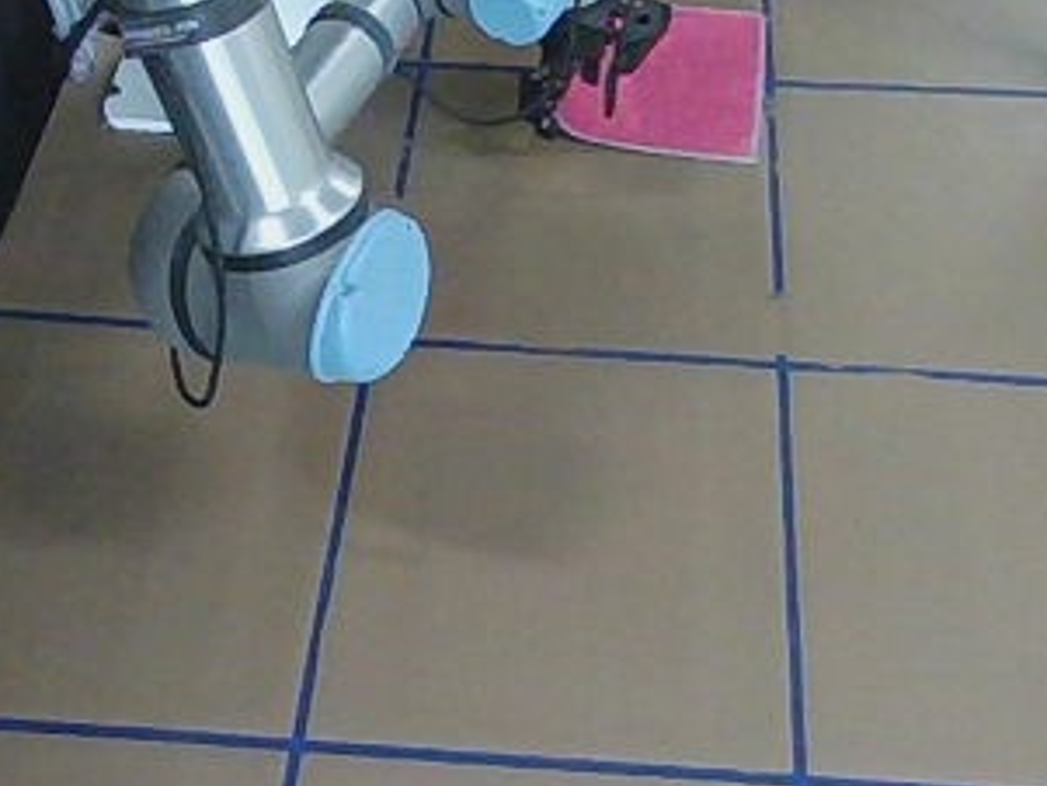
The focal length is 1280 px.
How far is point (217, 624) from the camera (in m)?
1.08
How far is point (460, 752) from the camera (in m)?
1.02
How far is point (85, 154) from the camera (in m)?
1.39
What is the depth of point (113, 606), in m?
1.09
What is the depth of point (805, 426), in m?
1.20
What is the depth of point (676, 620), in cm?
108.1
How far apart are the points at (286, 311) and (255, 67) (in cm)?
15.9
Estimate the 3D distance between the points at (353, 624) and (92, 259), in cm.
50.2
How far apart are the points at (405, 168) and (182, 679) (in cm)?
60.1
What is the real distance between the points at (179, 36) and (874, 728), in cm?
73.9
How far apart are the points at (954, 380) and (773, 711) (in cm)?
38.8
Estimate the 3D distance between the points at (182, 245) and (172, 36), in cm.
18.3
